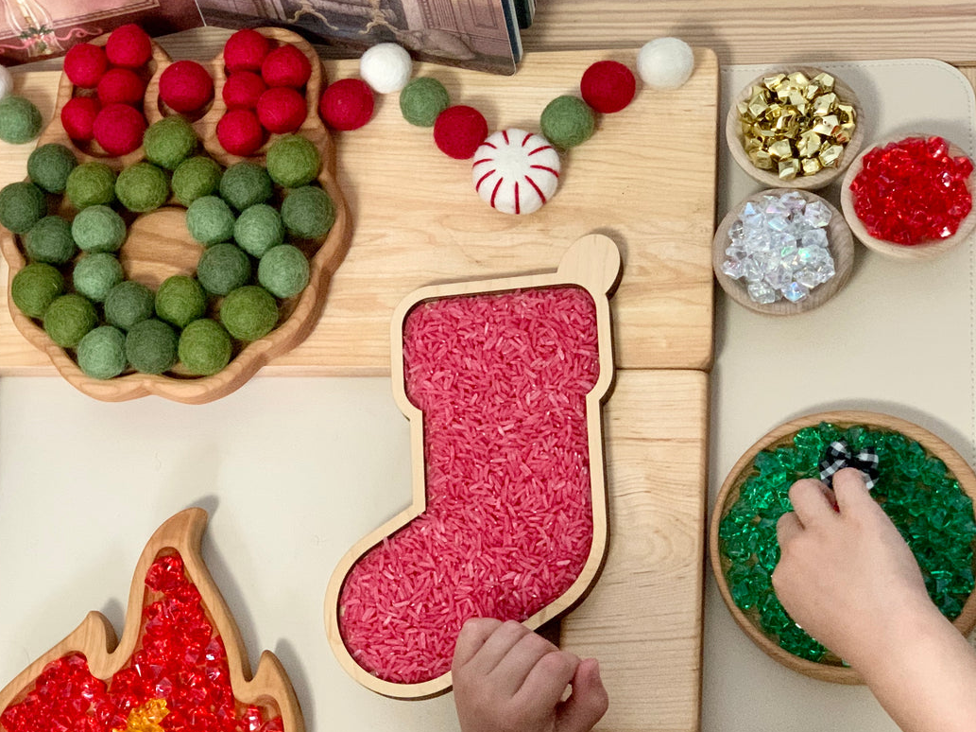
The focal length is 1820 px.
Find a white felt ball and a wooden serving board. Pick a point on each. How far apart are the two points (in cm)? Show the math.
White felt ball: pixel (516, 170), depth: about 94.2 cm
Wooden serving board: pixel (376, 183), depth: about 98.5 cm
Offset across the image: about 7.2 cm
Depth offset = 98.5 - 94.2 = 4.3 cm
Straight-line distance = sqrt(offset across the image^2 + depth offset^2) = sqrt(7.2^2 + 4.3^2) = 8.4 cm
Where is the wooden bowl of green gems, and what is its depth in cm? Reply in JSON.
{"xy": [900, 493], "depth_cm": 87.2}
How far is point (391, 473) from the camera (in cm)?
94.8
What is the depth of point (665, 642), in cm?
88.1
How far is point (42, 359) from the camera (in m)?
0.98
